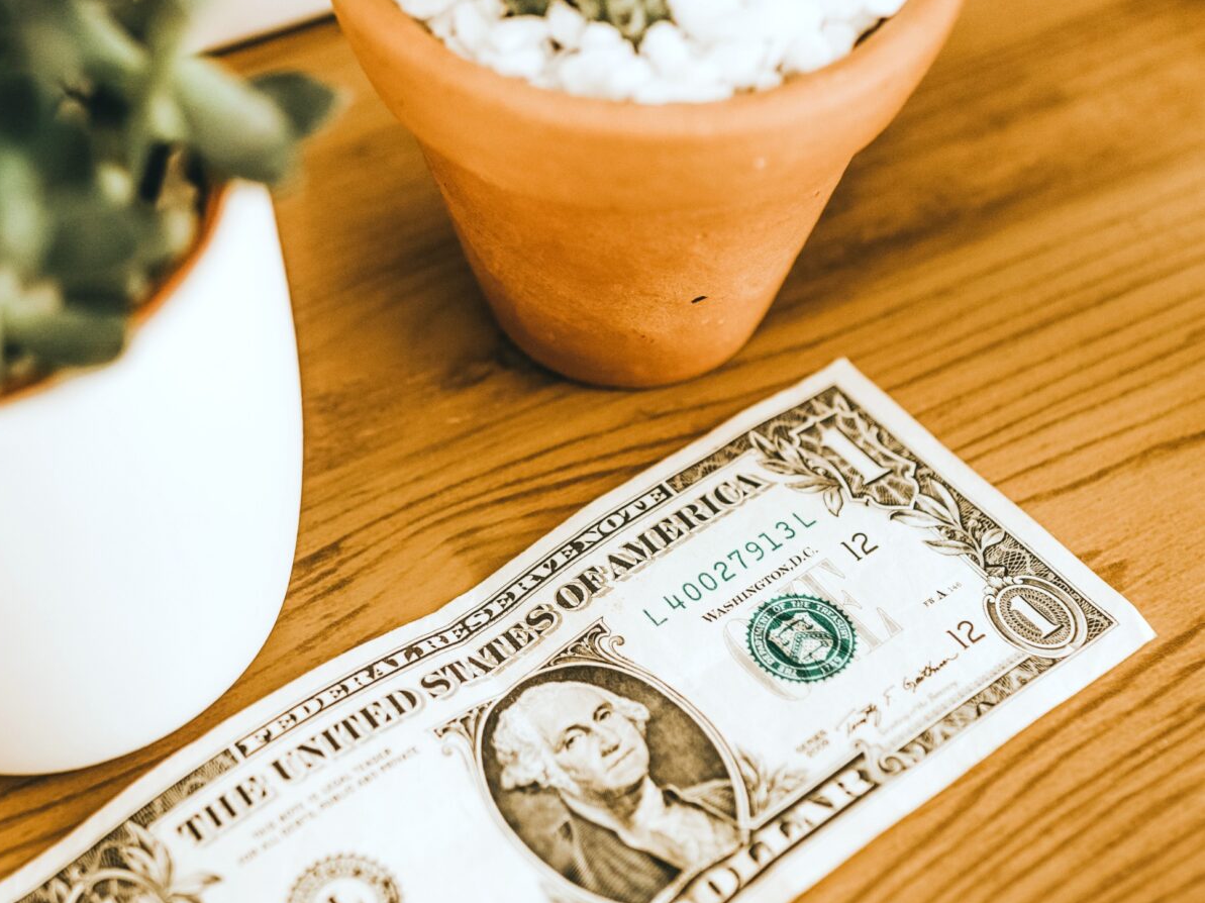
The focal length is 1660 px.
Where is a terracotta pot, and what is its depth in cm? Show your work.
Pixel: (645, 176)
Endpoints: (454, 207), (924, 71)
Size in the image = sqrt((924 - 454)**2 + (207 - 71)**2) = 489 px
Physical size ~ 6.9 cm
Distance from the camera = focal length * physical size / size in the image = 1660 * 6.9 / 489 = 23.4 cm
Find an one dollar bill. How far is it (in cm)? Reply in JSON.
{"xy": [527, 817], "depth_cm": 23.5}
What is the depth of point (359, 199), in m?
0.320
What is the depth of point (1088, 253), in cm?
30.7
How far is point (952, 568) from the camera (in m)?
0.261
